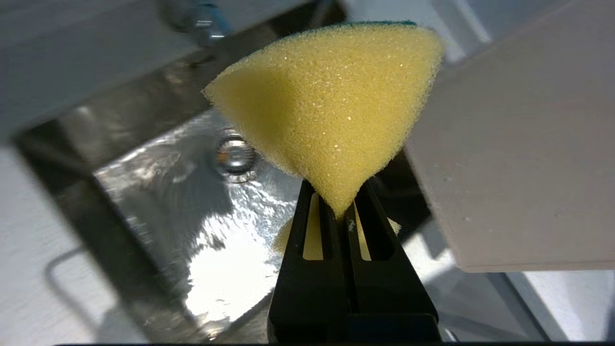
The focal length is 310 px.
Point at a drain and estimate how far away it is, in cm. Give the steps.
Pixel: (236, 154)
Endpoints: (216, 153), (255, 158)
Size in the image = √((255 - 216)² + (158 - 153)²) = 39 px
True size ≈ 7.8 cm
Distance from the camera = focal length · true size / size in the image = 310 · 7.8 / 39 = 62.0 cm
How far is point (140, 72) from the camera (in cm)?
39.4
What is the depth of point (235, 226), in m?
0.589
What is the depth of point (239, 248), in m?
0.584
